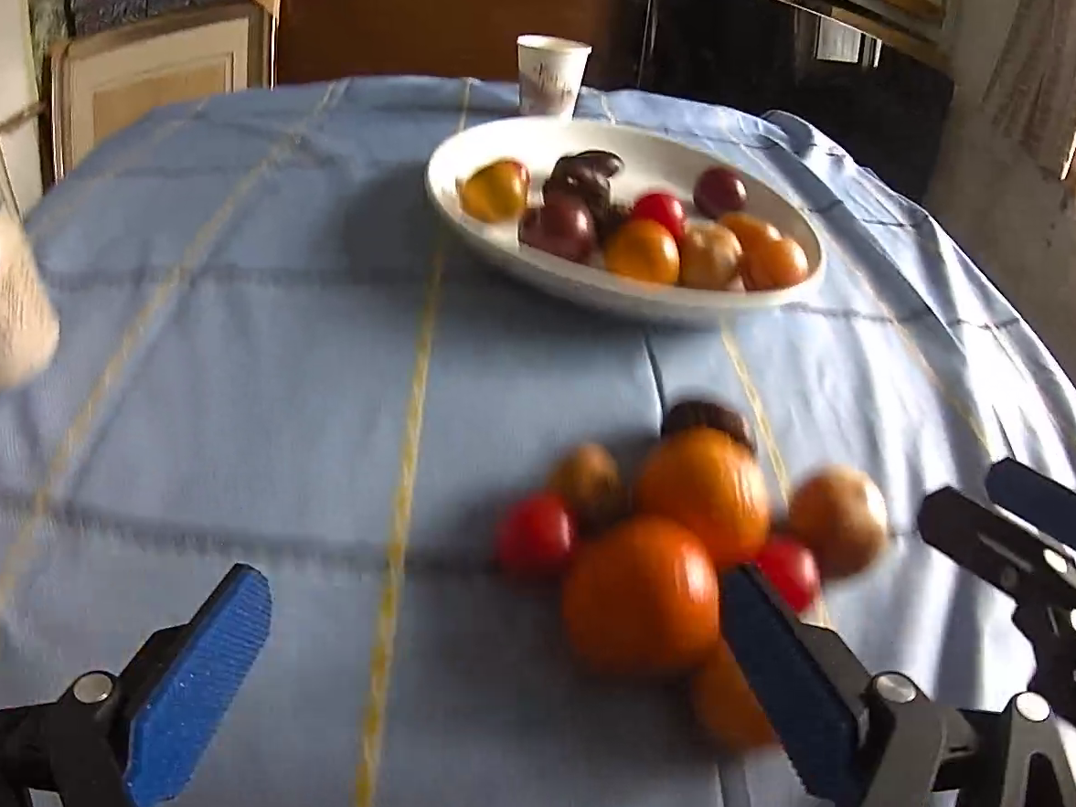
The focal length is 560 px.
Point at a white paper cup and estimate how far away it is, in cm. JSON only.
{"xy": [549, 63], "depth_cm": 45.2}
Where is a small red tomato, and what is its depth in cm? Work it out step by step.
Location: (539, 533)
Endpoints: (537, 493), (537, 576)
Span in the image = 576 − 493 = 83 px
Physical span ≈ 2.6 cm
Distance from the camera = focal length × physical span ÷ span in the image = 560 × 2.6 ÷ 83 = 17.5 cm
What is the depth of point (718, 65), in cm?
106.1
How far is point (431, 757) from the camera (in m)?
0.137
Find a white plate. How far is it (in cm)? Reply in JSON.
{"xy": [656, 162], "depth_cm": 40.6}
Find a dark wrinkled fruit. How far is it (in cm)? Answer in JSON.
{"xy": [692, 413], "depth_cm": 20.1}
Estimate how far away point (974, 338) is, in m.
0.315
